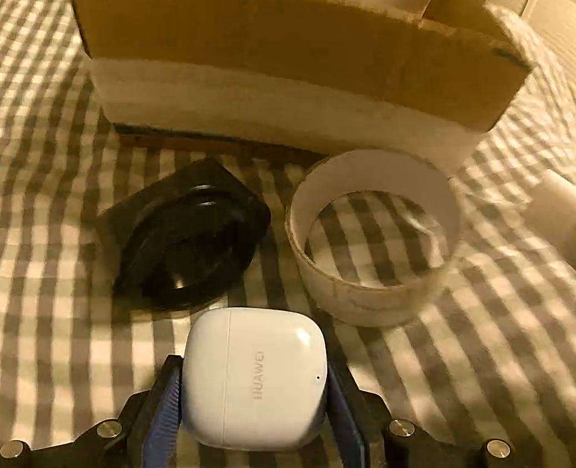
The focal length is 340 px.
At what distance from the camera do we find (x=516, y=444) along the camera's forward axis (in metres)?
0.08

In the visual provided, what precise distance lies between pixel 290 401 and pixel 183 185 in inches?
3.57

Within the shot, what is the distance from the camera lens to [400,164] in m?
0.17

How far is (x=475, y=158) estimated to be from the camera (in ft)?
0.68

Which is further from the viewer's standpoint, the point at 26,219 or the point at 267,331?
the point at 26,219

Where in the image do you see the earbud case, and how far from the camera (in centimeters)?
(255, 379), 9.3 centimeters

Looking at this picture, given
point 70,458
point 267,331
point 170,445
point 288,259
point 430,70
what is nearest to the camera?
point 70,458

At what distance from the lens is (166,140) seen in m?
0.19

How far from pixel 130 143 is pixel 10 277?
0.349 ft

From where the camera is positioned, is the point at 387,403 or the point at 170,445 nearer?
the point at 170,445

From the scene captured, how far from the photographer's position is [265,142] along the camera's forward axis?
182 millimetres

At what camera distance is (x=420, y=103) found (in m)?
0.14

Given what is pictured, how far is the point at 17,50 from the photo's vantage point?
0.620 ft

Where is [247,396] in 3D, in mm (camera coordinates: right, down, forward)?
(-11, 47, 91)

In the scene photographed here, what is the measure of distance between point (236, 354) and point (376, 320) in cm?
6.2

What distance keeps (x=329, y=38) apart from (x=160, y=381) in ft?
0.46

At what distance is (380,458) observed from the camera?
0.211 feet

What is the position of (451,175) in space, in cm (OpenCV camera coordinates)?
(10.0, -3.8, 19.0)
